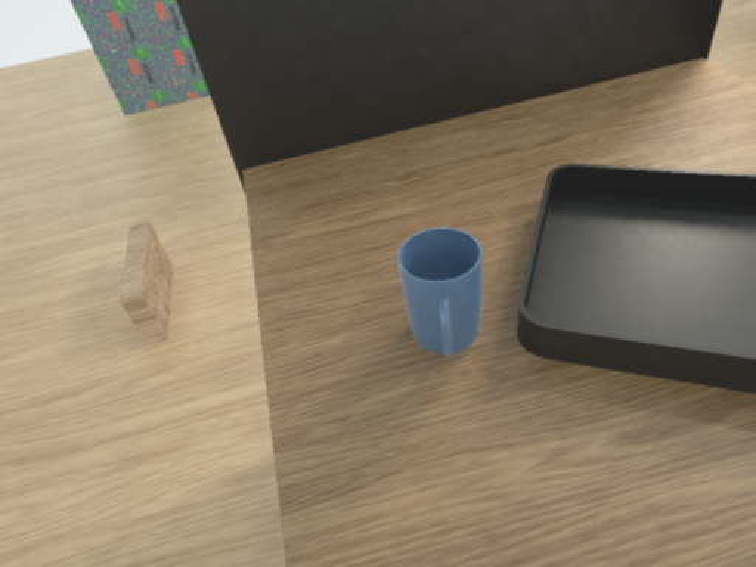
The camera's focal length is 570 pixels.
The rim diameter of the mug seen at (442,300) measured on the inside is 80 mm.
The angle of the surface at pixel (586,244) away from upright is 90 deg.
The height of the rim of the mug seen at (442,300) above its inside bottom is 110 mm.
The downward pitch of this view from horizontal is 42 deg.
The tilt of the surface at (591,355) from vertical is 0 deg.
